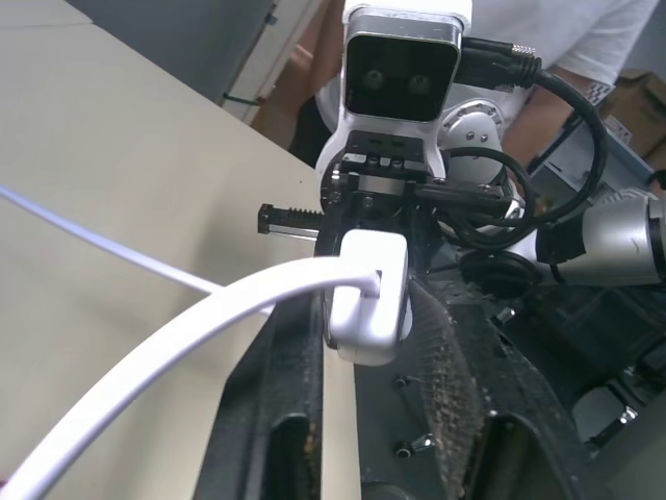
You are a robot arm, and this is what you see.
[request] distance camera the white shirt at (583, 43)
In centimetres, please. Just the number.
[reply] 66.8
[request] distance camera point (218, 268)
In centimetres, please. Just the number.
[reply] 30.5
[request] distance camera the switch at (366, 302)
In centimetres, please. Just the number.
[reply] 8.9
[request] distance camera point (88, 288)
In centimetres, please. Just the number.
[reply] 22.3
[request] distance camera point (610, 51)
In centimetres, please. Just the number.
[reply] 66.3
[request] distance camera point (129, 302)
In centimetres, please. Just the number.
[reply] 23.2
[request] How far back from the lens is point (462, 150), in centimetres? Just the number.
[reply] 23.8
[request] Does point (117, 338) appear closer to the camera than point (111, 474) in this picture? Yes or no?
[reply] no
